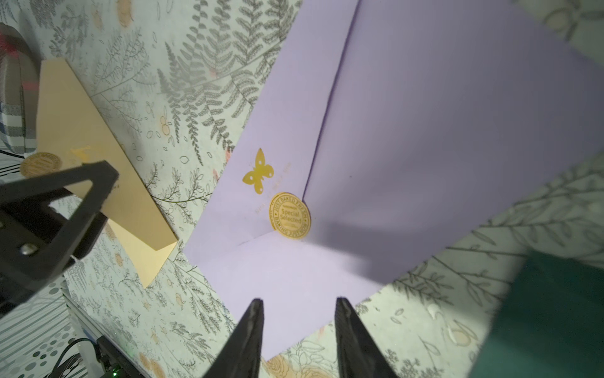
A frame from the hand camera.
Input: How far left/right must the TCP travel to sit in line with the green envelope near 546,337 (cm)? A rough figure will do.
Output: About 9 centimetres right, I think.
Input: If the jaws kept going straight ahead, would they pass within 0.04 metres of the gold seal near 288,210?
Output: yes
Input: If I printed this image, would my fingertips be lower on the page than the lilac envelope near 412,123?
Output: Yes.
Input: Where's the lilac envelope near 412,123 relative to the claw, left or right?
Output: Right, no doubt.
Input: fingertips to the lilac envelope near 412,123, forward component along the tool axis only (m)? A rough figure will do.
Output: 0.02 metres.
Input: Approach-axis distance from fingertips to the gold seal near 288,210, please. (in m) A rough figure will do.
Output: Approx. 0.04 metres.
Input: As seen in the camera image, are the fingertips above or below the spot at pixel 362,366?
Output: The fingertips appear above the spot at pixel 362,366 in the camera image.
